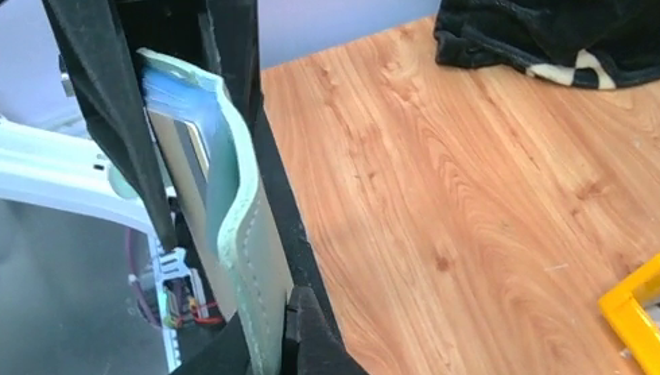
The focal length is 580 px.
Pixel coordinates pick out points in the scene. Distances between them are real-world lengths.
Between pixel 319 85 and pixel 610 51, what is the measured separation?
32.8cm

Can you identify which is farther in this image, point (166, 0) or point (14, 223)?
point (14, 223)

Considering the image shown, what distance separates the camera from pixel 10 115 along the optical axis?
73.7 centimetres

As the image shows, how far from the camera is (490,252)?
0.564 meters

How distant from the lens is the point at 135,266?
606mm

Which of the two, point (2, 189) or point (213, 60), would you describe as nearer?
point (213, 60)

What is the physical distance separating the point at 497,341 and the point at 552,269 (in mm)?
92

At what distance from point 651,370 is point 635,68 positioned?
0.351 meters

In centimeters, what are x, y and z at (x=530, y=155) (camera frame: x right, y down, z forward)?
(21.1, -3.3, 62.5)

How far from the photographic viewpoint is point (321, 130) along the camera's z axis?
27.08 inches

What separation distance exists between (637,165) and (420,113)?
0.231 meters

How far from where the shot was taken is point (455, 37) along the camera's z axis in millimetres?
706

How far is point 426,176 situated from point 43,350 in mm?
433

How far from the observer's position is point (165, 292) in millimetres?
583

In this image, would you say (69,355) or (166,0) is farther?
(69,355)

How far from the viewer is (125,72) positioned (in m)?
0.185

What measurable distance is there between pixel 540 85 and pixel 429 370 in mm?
362

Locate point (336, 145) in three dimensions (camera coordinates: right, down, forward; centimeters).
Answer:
(0.6, -4.8, 67.0)

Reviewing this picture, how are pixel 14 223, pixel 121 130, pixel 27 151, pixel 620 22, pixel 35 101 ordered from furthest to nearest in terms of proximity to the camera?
pixel 35 101, pixel 14 223, pixel 620 22, pixel 27 151, pixel 121 130

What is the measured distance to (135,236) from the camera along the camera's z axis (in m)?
0.629

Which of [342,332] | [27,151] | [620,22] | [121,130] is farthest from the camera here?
[620,22]

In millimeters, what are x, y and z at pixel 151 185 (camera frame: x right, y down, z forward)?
(-60, -1, 192)

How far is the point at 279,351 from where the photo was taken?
9.9cm
